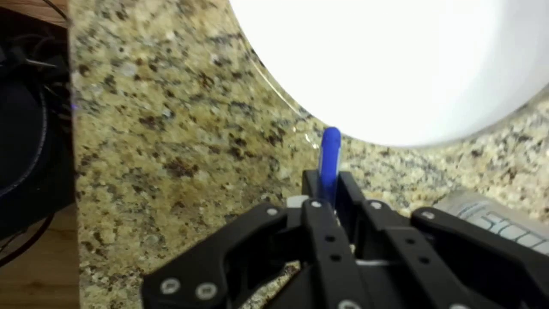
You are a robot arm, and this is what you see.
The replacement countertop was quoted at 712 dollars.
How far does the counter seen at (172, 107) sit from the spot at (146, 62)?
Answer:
approximately 39 mm
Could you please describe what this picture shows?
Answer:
A black gripper holds a slim blue object over a speckled stone countertop, next to a rounded white item, with a cylindrical object partly visible at the right and dark items off the counter's edge at the left.
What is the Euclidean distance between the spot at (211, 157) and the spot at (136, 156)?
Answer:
approximately 61 mm
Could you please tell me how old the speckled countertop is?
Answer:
I'm afraid the photo can't show how old the countertop is.
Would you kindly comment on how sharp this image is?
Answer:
The image looks somewhat soft and low in resolution, without much fine detail.
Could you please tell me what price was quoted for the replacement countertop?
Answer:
The quoted price was 712 dollars.
